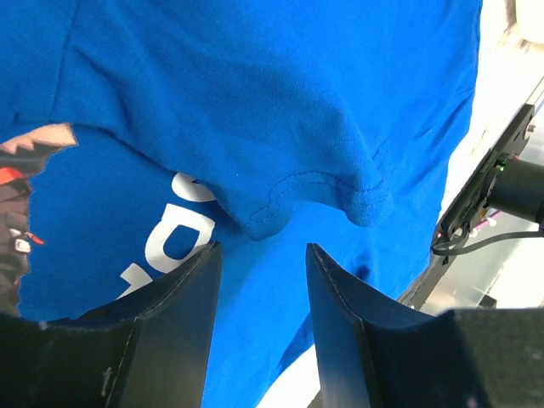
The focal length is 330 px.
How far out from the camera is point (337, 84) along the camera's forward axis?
0.157 m

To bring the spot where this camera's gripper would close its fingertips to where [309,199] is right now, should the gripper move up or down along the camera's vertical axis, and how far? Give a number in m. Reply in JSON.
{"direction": "up", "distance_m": 0.023}

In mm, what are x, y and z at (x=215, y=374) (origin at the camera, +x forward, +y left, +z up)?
(187, 33, -94)

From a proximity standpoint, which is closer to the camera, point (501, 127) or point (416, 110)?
point (416, 110)

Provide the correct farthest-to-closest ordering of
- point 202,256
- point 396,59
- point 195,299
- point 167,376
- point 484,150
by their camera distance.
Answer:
point 484,150
point 396,59
point 202,256
point 195,299
point 167,376

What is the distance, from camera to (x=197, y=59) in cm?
9.8

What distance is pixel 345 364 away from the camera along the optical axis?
0.063m

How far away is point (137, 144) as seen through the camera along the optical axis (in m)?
0.103

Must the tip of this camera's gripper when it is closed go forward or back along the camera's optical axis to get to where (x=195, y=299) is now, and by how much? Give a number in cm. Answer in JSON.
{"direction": "back", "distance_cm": 4.8}

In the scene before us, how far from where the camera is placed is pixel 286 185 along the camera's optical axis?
0.459 ft

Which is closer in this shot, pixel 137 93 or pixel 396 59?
pixel 137 93

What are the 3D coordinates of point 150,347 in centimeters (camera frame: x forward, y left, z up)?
(6.8, 2.5, -2.9)

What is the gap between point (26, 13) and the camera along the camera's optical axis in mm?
74

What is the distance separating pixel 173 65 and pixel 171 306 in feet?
0.222

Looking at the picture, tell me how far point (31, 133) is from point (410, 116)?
20.7 cm

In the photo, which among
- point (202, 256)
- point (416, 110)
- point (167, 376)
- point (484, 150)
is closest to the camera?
point (167, 376)

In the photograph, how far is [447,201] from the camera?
34.7cm

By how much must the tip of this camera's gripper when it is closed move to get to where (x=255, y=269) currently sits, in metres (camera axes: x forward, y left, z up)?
(0.026, 0.004, -0.014)

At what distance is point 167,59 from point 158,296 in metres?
0.066

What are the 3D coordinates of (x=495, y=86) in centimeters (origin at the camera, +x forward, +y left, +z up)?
(30.9, -20.8, 11.4)

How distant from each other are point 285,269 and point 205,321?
82 millimetres

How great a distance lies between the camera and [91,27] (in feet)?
0.269

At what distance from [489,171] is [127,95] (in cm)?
40.8

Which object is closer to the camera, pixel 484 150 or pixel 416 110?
pixel 416 110

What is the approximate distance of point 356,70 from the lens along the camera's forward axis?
0.164m

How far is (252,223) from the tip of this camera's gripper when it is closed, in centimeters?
1.5

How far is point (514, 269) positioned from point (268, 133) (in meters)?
0.928
